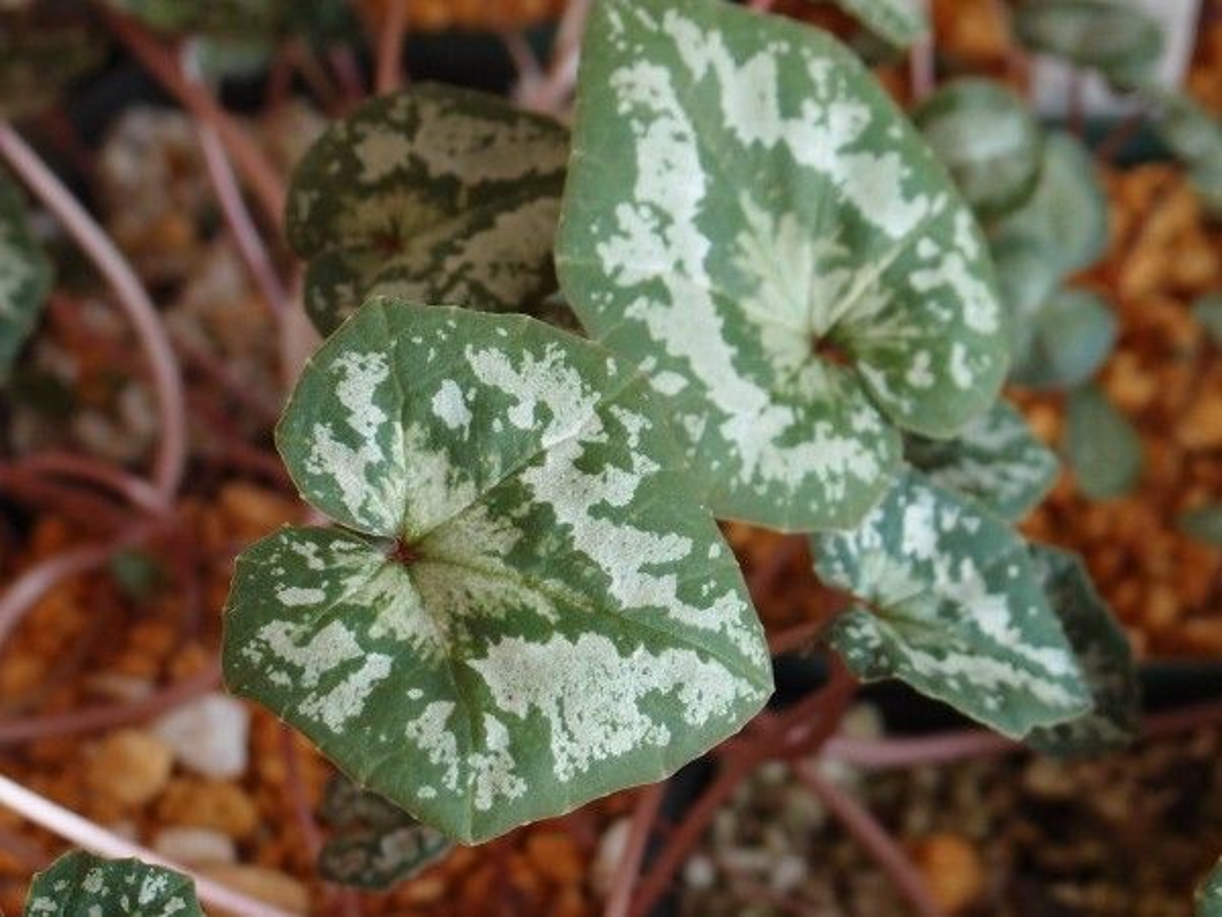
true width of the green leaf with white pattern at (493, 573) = 2 inches.
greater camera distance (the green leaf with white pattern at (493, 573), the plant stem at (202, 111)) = The plant stem.
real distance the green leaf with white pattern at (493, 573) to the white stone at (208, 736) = 3 inches.
